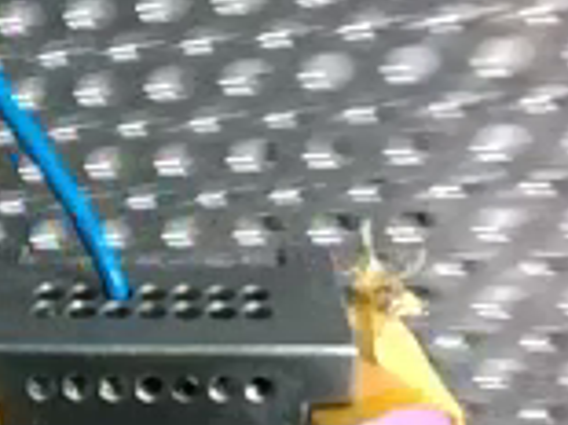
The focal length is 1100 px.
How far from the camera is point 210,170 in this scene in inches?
11.32

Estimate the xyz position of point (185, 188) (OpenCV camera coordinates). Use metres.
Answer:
(-0.026, -0.006, 0.291)

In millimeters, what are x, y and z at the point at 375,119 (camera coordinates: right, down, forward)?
(22, -23, 273)

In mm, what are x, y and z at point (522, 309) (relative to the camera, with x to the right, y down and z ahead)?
(58, 24, 281)

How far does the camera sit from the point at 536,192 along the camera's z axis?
27.1 cm

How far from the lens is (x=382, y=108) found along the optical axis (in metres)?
0.272

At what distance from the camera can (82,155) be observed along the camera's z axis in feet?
0.971

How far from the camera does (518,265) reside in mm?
277

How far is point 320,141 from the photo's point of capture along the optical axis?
27.9cm

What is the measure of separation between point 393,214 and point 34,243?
0.334 ft

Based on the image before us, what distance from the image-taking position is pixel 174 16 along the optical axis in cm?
27.8

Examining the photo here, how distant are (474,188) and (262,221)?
0.177 ft

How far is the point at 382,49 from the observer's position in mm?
268

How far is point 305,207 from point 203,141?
0.031m

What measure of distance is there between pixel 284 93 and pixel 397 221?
0.043 m

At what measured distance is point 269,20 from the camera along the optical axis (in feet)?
0.894

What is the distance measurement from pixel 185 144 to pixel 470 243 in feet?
0.250

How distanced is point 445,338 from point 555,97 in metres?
0.066
